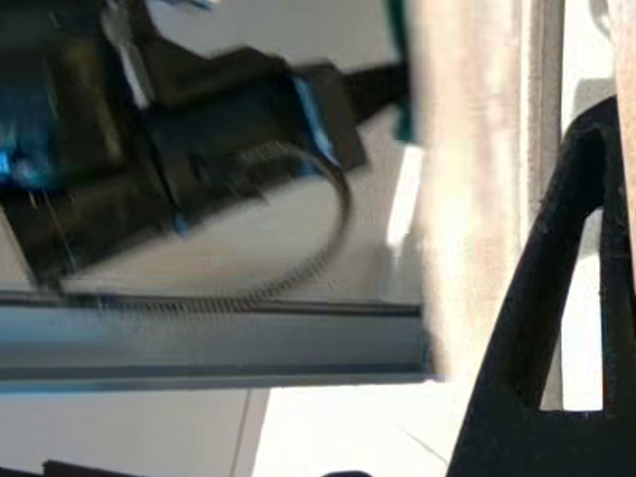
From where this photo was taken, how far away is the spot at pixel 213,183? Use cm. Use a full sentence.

From where the picture was taken, the spot at pixel 213,183 is about 43.9 cm away.

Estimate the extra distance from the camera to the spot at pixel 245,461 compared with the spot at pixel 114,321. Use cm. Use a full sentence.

The distance from the camera to the spot at pixel 245,461 exceeds that to the spot at pixel 114,321 by 195.4 cm.

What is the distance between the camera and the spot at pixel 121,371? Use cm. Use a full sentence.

Judging by eye, the spot at pixel 121,371 is 72.8 cm from the camera.

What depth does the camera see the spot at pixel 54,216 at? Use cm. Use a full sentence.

Along the camera's viewing axis, the spot at pixel 54,216 is 42.2 cm out.

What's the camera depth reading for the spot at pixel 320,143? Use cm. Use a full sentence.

The estimated depth of the spot at pixel 320,143 from the camera is 44.6 cm.

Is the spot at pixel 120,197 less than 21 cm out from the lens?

no

